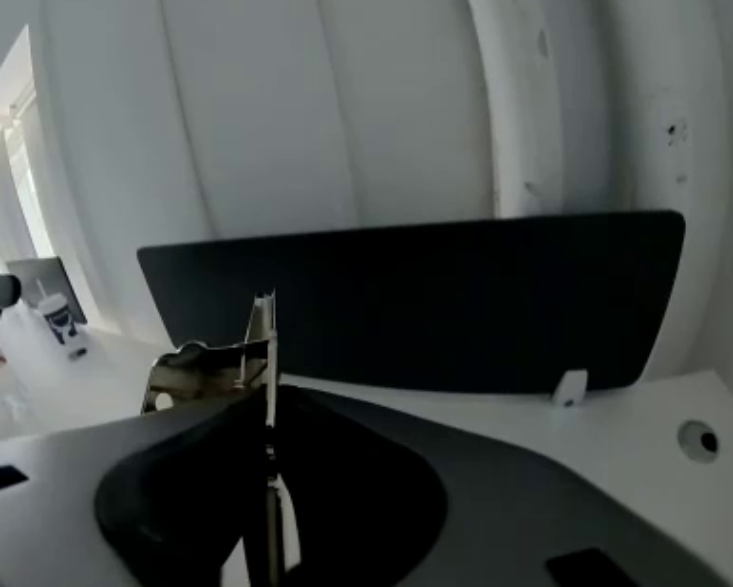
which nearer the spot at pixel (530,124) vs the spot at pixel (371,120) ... the spot at pixel (530,124)
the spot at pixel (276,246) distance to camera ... 35.5 cm
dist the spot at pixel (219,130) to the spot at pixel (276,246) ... 26.9 cm
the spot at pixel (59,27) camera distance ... 26.2 cm
